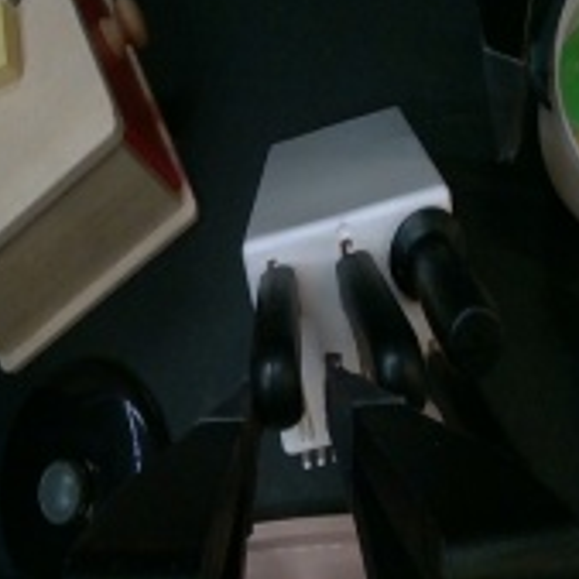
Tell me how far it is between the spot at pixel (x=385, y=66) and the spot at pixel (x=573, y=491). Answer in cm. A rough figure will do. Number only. 20
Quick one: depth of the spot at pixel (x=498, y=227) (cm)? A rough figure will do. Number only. 29
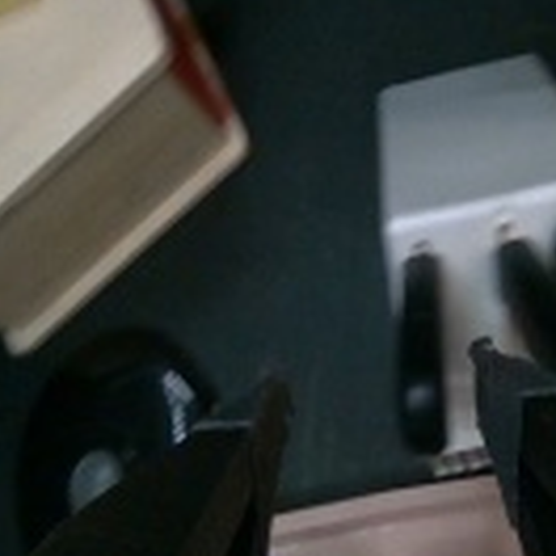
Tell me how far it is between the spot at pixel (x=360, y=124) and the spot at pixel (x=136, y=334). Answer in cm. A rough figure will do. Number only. 14
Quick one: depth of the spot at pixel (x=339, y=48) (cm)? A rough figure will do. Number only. 34
